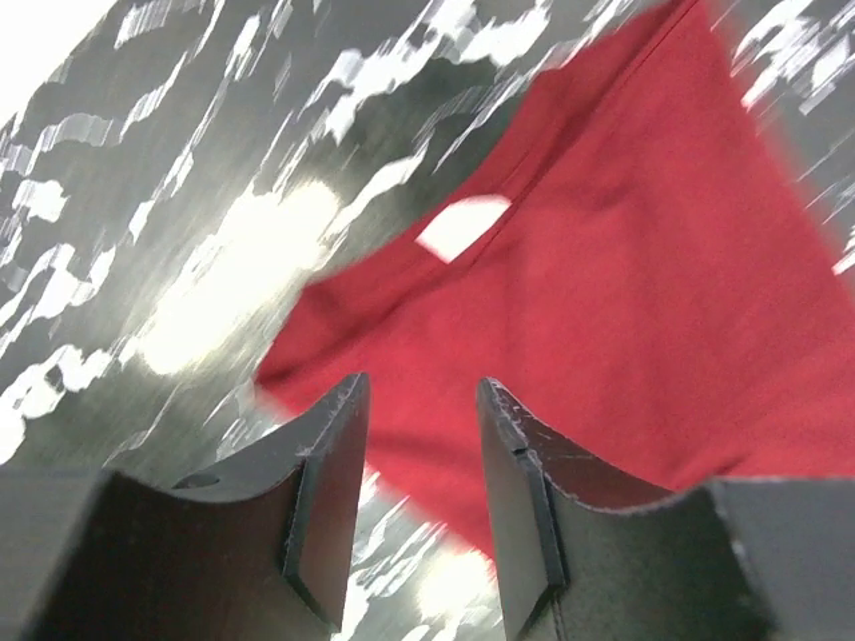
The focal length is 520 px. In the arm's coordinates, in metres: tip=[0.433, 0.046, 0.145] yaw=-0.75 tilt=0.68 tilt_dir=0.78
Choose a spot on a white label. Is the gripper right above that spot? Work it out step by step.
White label: at (464, 221)
Going straight down, the gripper lands at: (415, 315)
Gap right in the picture ≈ 0.024 m
Gap up in the picture ≈ 0.049 m
Picture right, in the arm's axes = (cos(yaw), sin(yaw)) = (cos(-0.75), sin(-0.75)) = (0.732, -0.682)
Picture up, in the arm's axes = (-sin(yaw), cos(yaw)) = (0.682, 0.732)
Move = gap right × picture right + gap up × picture up = 0.024 × (0.732, -0.682) + 0.049 × (0.682, 0.732) = (0.051, 0.020) m
New position = tip + move = (0.433, 0.046) + (0.051, 0.020) = (0.484, 0.066) m
Length of the move = √(0.051² + 0.020²) = 0.055 m
Lined up (within 0.02 m)? 0.055 ≥ 0.02, so no
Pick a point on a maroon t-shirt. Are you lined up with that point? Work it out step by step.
Maroon t-shirt: at (651, 294)
Going straight down, the gripper lands at: (415, 315)
Gap right in the picture ≈ 0.126 m
Gap up in the picture ≈ 0.013 m
Picture right, in the arm's axes = (cos(yaw), sin(yaw)) = (cos(-0.75), sin(-0.75)) = (0.732, -0.682)
Picture up, in the arm's axes = (-sin(yaw), cos(yaw)) = (0.682, 0.732)
Move = gap right × picture right + gap up × picture up = 0.126 × (0.732, -0.682) + 0.013 × (0.682, 0.732) = (0.101, -0.076) m
New position = tip + move = (0.433, 0.046) + (0.101, -0.076) = (0.534, -0.030) m
Length of the move = √(0.101² + (-0.076)²) = 0.126 m
Lined up (within 0.02 m)? 0.126 ≥ 0.02, so no
